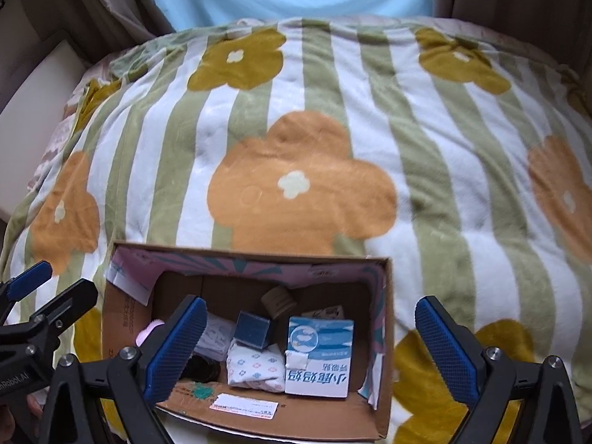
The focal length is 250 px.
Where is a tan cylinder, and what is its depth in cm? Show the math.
Location: (277, 301)
Opposite edges: (266, 310), (290, 294)
Apparent size = √((290 − 266)² + (310 − 294)²) = 29 px
Real size ≈ 3.3 cm
Depth = focal length × real size / apparent size = 250 × 3.3 / 29 = 28.4 cm
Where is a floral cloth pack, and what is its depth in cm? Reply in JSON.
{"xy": [254, 367], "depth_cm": 24.0}
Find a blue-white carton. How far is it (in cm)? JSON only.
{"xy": [320, 356], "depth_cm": 23.3}
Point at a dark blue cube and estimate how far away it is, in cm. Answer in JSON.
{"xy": [253, 329], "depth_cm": 26.2}
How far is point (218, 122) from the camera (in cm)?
41.7
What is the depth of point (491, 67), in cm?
42.8
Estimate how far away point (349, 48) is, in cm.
49.6
